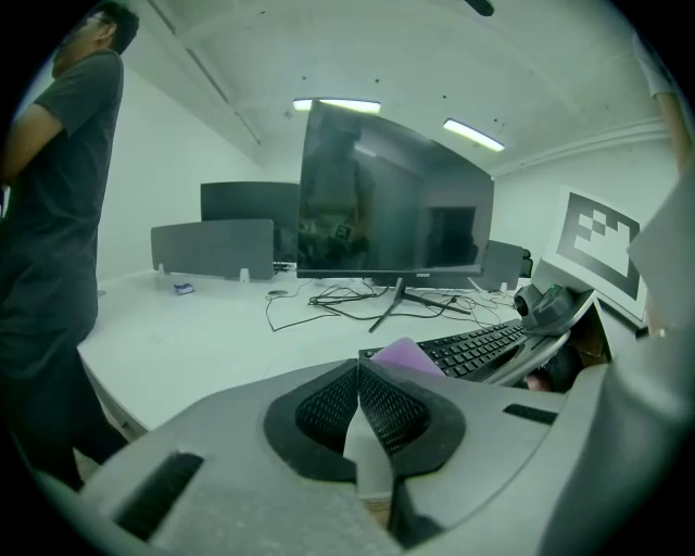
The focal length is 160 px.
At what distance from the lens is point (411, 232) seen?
0.360 metres

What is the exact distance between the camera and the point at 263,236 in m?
0.566

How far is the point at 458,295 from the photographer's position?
1.909 ft

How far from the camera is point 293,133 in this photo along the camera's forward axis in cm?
261.1

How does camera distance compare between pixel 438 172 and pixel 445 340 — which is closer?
pixel 445 340

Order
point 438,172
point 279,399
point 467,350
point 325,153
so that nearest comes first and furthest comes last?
point 279,399 → point 467,350 → point 325,153 → point 438,172

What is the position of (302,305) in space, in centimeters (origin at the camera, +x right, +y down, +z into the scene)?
(-13.5, 7.5, 42.9)

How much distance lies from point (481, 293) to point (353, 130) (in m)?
0.776

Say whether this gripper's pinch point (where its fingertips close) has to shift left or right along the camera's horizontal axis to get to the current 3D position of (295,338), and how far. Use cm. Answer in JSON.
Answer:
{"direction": "left", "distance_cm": 11.2}

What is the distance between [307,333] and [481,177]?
66.3 centimetres

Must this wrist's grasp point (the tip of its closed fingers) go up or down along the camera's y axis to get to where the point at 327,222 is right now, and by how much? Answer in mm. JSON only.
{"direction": "up", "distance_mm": 158}

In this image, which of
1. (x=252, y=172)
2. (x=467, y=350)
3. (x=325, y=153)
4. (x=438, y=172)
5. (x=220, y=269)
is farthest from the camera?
(x=252, y=172)

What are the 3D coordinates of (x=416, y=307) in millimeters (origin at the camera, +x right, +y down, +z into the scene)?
(183, 86, 449)

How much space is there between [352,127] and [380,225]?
8.23 inches

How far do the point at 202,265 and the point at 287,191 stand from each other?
51.1cm

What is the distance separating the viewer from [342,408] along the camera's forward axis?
0.079m

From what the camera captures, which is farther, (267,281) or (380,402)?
(267,281)

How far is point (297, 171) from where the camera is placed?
285.8 centimetres

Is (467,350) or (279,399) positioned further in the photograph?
(467,350)

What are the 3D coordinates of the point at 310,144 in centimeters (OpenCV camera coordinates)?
(-7.7, -24.2, 24.5)

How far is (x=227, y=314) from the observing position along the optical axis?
330mm

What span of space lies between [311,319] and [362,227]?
228 millimetres

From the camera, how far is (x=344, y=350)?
0.856ft

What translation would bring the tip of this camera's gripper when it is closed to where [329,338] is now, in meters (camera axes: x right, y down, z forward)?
(-0.050, 0.059, 0.182)

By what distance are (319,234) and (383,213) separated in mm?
140

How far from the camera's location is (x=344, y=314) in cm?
39.6

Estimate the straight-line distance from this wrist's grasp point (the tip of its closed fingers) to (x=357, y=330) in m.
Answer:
0.224
